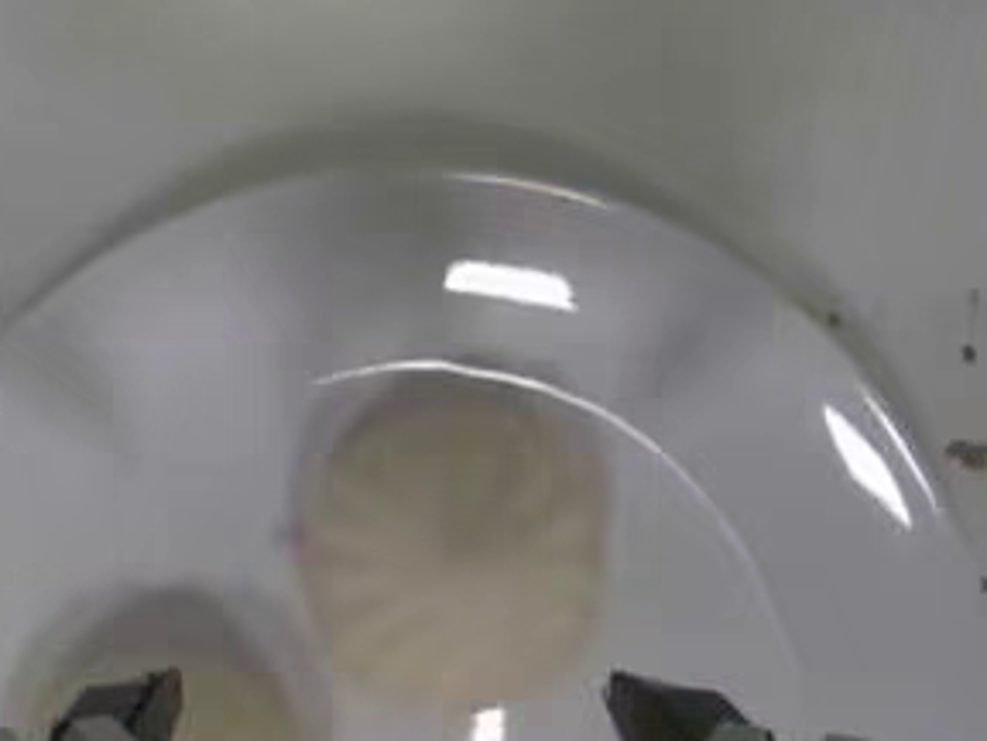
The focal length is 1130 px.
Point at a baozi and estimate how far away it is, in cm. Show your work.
Position in the image: (443, 530)
Opposite edges: (438, 703), (465, 371)
Size in pixels = sqrt((465 - 438)**2 + (703 - 371)**2) = 333 px
True size ~ 9.1 cm
Distance = focal length * true size / size in pixels = 1130 * 9.1 / 333 = 30.9 cm
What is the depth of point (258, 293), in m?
0.30
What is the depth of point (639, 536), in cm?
31.3
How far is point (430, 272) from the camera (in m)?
0.30
